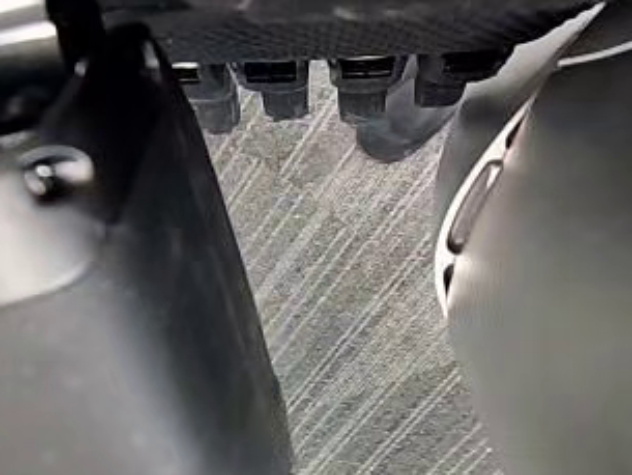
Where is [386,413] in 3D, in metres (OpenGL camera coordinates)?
(0.078, -0.194, -0.689)

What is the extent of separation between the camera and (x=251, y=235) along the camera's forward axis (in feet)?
2.133

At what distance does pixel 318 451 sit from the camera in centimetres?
72.3

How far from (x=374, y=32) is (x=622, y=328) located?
0.208 feet

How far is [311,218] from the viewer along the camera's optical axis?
0.632m

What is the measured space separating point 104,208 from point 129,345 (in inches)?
0.41

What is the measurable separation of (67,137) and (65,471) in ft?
0.087

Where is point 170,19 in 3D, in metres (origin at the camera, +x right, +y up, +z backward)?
(-0.016, 0.024, -0.069)

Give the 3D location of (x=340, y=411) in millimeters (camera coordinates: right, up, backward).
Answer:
(28, -195, -699)

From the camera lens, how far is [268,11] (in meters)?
0.060

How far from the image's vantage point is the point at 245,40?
79 millimetres

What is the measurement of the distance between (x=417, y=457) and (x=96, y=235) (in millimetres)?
712

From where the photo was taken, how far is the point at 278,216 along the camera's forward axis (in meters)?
0.638

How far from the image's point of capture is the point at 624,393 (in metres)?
0.099

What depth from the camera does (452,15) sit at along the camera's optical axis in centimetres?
7.0

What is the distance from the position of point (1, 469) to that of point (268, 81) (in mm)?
76

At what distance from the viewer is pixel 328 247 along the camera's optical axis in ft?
2.096

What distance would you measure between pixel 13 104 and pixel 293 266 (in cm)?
60.6
